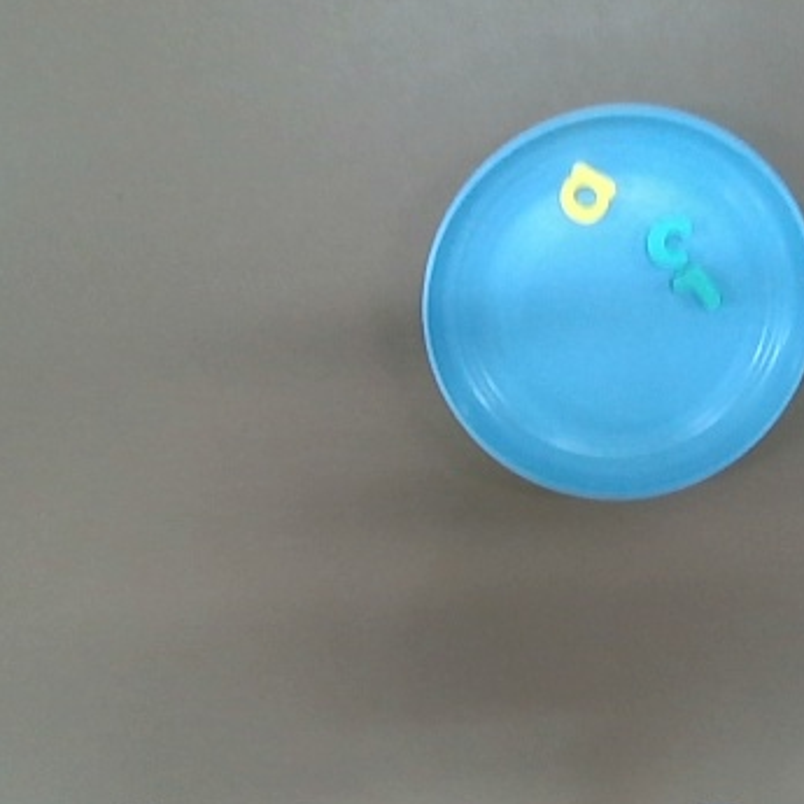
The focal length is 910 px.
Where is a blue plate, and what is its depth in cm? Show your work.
Pixel: (618, 311)
Endpoints: (619, 106), (619, 497)
Size in the image = 497 - 106 = 391 px
Actual size ≈ 19.6 cm
Depth = focal length * actual size / size in the image = 910 * 19.6 / 391 = 45.6 cm
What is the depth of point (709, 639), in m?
0.545
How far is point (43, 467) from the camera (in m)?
0.537
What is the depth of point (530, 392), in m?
0.488
